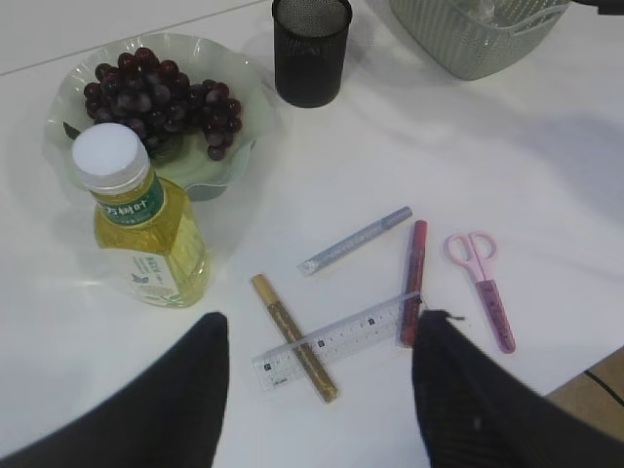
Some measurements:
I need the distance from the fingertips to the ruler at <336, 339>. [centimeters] roughly 32.6 cm
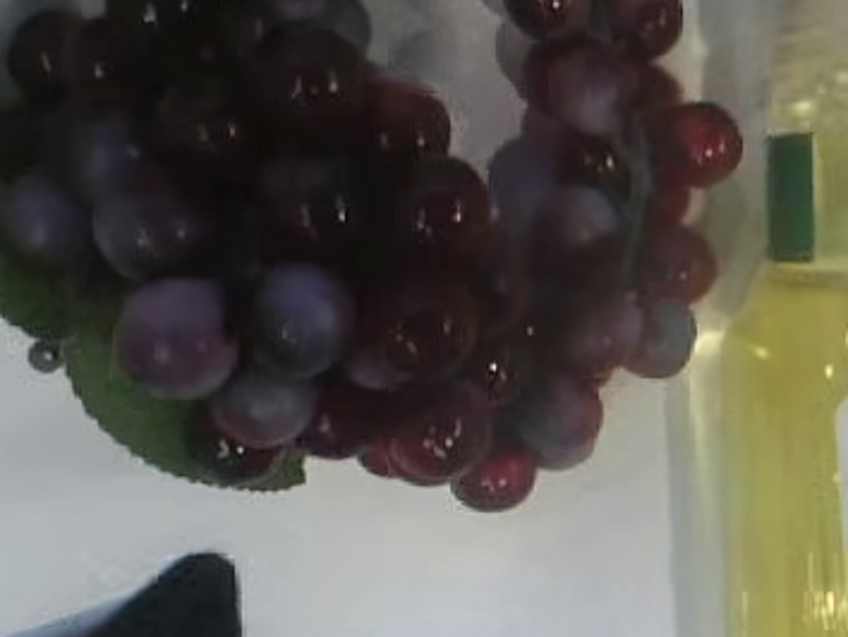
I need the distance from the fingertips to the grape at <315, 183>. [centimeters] roughly 9.0 cm
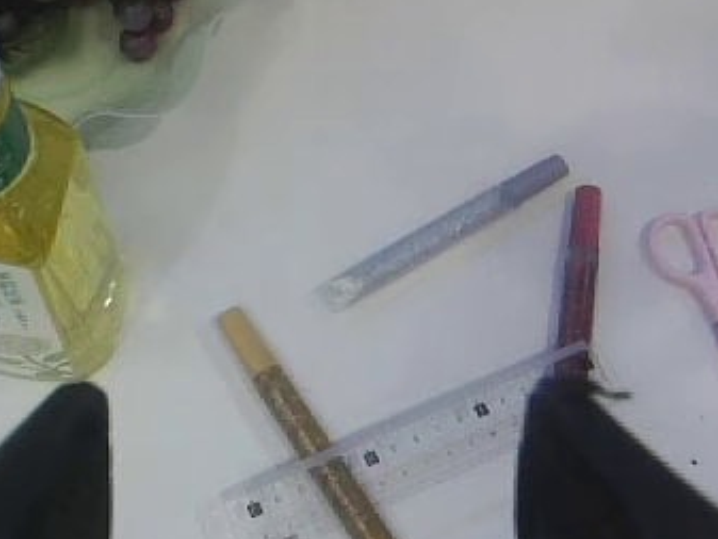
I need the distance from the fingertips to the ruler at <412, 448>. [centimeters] roughly 32.8 cm
